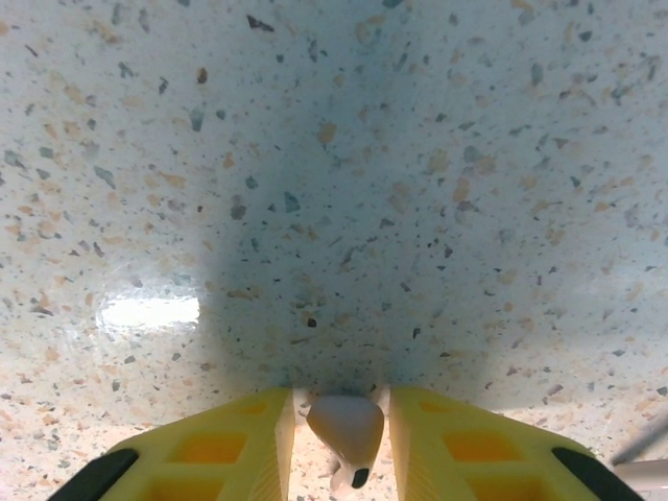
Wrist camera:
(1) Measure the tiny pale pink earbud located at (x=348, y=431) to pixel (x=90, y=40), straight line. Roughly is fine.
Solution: 82 mm
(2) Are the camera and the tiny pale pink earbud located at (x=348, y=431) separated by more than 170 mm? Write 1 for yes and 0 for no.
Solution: 0
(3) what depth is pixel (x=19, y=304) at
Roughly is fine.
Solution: 80 mm
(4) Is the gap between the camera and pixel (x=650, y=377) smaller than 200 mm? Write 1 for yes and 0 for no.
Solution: 1
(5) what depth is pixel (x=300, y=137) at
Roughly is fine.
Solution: 69 mm
